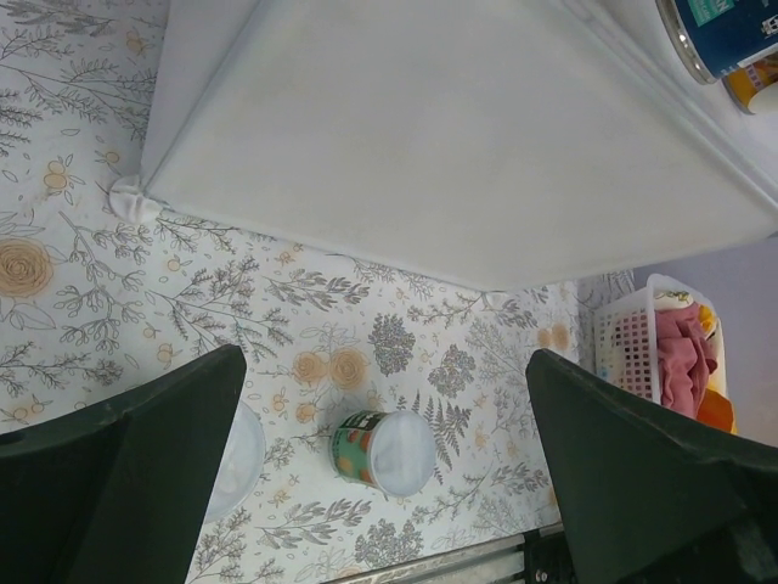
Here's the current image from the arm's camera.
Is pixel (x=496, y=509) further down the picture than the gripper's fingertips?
yes
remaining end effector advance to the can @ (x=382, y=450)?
66 mm
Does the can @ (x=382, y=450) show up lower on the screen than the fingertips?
yes
